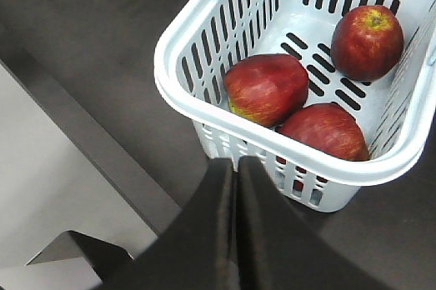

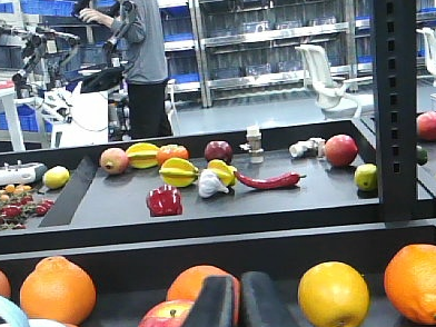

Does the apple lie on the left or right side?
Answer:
right
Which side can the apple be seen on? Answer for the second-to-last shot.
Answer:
right
